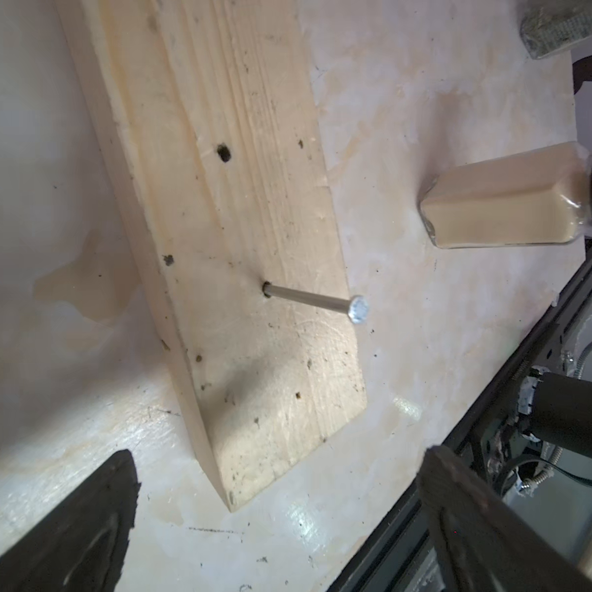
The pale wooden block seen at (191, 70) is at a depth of ten centimetres.
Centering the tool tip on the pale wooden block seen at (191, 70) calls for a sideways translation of three centimetres to the left.
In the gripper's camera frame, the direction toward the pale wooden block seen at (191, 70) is up.
